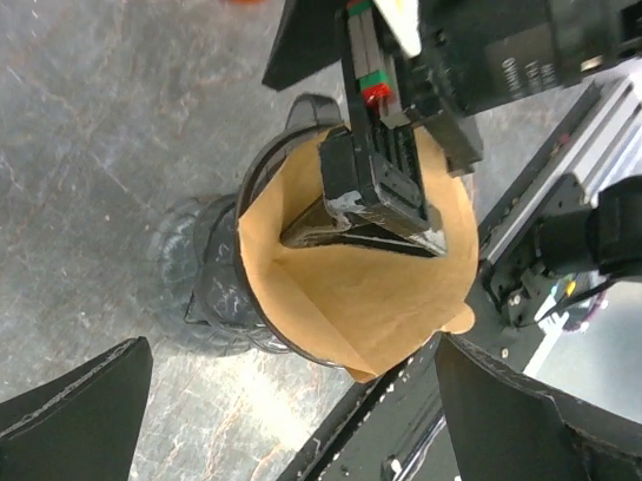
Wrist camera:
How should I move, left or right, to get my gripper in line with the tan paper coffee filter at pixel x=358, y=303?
right
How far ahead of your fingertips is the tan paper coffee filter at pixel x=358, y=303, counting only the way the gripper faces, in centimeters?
5.0 cm
